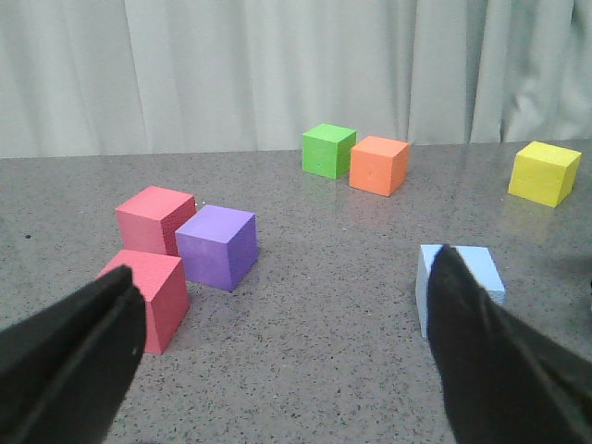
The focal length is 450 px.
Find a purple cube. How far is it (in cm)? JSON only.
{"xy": [216, 240], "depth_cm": 43.7}
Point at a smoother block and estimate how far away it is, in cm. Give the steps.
Location: (379, 157)
Opposite edges: (350, 160), (406, 170)
Size in the image = sqrt((406 - 350)**2 + (170 - 160)**2) = 57 px
True size ~ 8.4 cm
Distance = focal length * true size / size in the image = 450 * 8.4 / 57 = 66.3 cm
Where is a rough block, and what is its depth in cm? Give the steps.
Location: (157, 273)
Opposite edges: (130, 250), (176, 328)
Size in the image = sqrt((176 - 130)**2 + (328 - 250)**2) = 91 px
True size ~ 8.3 cm
Distance = focal length * true size / size in the image = 450 * 8.3 / 91 = 41.0 cm
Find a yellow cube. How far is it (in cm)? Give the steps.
Location: (546, 168)
Opposite edges: (514, 165), (574, 181)
Size in the image = sqrt((574 - 514)**2 + (181 - 165)**2) = 62 px
True size ~ 7.9 cm
Distance = focal length * true size / size in the image = 450 * 7.9 / 62 = 57.3 cm
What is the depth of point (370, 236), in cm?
54.6
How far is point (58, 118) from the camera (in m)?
0.76
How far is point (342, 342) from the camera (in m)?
0.40
